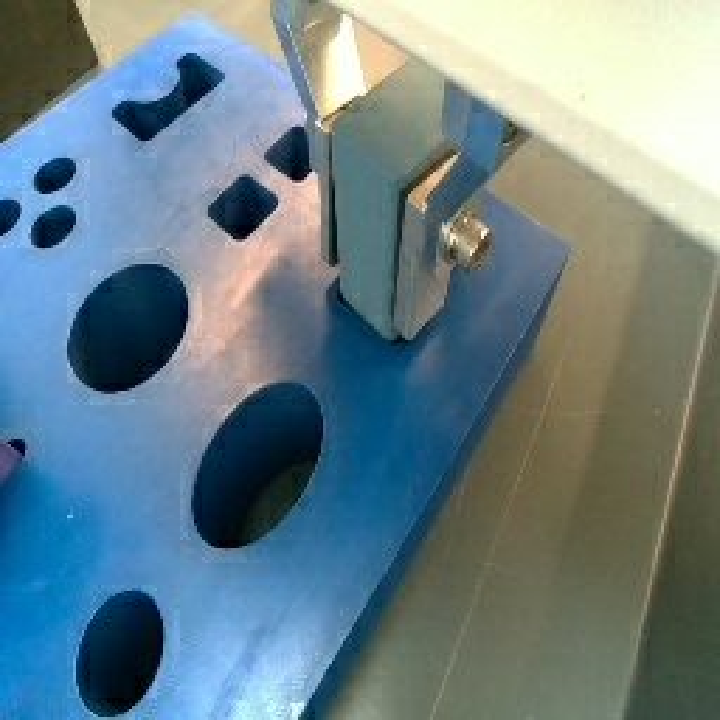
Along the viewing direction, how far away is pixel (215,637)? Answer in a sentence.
It's roughly 4.5 inches from the lens.

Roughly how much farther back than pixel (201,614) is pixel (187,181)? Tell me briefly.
2.9 inches behind.

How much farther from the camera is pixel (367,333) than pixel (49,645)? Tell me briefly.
by 1.5 inches

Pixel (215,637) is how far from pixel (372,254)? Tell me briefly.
approx 3.6 inches

